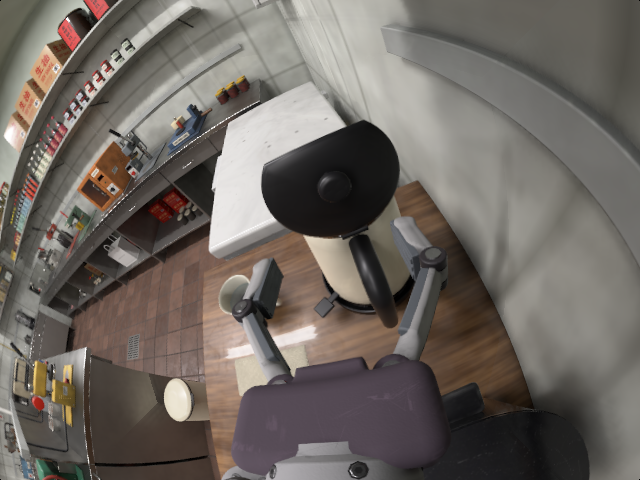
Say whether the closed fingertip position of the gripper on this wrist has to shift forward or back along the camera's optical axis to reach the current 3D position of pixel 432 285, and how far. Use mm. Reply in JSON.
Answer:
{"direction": "back", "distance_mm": 49}

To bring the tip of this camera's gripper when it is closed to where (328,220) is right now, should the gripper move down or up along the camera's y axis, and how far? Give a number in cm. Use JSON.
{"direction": "up", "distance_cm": 2.7}

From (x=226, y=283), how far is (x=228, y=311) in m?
0.06

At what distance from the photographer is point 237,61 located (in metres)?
1.39

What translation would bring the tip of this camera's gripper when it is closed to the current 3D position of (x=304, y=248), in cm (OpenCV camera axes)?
(-4.1, 0.8, 39.4)

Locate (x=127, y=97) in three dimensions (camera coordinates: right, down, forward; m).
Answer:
(-1.579, -1.169, 1.274)

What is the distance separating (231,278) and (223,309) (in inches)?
2.53

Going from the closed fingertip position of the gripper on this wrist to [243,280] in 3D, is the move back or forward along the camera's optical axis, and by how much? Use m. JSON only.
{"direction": "forward", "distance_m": 0.330}

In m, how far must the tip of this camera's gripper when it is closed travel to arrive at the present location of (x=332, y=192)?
0.06

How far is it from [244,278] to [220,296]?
6.4cm

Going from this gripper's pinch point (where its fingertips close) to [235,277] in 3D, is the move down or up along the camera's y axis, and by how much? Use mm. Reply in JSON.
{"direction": "down", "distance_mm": 63}

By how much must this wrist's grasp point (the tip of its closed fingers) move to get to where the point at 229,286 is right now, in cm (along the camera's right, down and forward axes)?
(-19.0, 8.3, 32.6)

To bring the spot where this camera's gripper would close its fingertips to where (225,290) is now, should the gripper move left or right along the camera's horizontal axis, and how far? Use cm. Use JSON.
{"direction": "left", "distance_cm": 19.7}

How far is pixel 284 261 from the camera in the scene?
524mm

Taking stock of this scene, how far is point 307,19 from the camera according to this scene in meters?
0.66

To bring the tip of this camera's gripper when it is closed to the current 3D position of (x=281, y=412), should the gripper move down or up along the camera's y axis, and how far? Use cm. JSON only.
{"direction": "down", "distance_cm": 3.2}

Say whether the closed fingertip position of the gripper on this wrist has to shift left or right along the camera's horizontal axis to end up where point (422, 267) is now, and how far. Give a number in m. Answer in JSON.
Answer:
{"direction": "right", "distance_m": 0.034}

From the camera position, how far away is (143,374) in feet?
3.13

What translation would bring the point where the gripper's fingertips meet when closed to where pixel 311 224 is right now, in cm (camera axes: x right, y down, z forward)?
(-1.5, -2.4, 8.3)

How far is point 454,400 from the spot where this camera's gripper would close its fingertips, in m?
0.19
